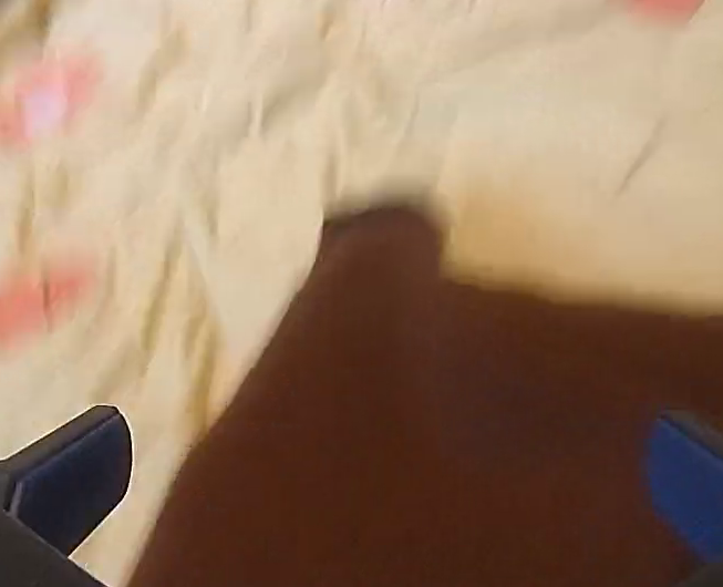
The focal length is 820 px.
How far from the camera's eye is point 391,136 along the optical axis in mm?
353

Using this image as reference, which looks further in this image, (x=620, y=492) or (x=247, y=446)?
(x=247, y=446)

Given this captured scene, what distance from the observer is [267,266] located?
0.32 meters

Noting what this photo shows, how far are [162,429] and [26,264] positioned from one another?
5.84 inches

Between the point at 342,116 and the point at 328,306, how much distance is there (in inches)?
4.78

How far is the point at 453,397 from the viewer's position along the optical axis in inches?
9.73

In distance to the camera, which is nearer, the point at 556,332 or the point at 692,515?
the point at 692,515

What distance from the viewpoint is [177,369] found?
0.30 metres

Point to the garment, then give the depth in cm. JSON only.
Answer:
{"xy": [494, 435], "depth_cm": 23.3}

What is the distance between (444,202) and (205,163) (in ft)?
0.43

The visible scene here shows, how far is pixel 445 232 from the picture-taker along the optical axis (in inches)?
11.87

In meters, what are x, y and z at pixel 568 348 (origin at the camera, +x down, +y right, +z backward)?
(0.017, 0.063, -0.246)

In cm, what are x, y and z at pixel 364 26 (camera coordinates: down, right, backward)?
(-14.4, 0.1, -42.8)

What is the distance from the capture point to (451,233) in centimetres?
30.2

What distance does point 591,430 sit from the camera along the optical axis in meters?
0.22

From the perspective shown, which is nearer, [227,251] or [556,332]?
[556,332]

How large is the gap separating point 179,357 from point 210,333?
15 millimetres

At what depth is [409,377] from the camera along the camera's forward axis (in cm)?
25.7
